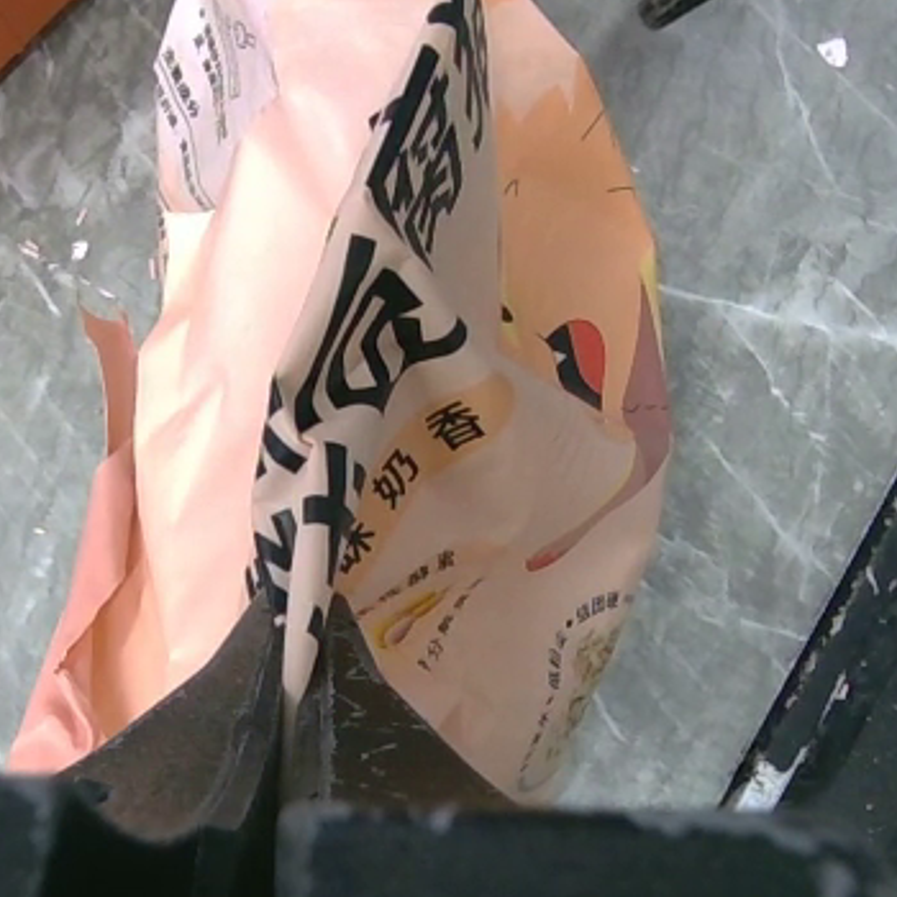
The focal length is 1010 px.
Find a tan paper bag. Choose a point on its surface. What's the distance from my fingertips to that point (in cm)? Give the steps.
Where the fingertips would meet: pixel (310, 610), depth ≈ 14.9 cm
Tan paper bag: pixel (408, 260), depth ≈ 12.8 cm
Ahead = object depth − fingertip depth = 12.8 − 14.9 = -2.1 cm
Right of the fingertips ≈ 1.3 cm
Down from the fingertips ≈ -4.7 cm
Distance = √(ahead² + right² + down²) = √((-2.1)² + 1.3² + (-4.7)²) = 5.3 cm
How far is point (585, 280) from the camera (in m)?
0.217
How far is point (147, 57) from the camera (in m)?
0.340
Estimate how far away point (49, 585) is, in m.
0.315
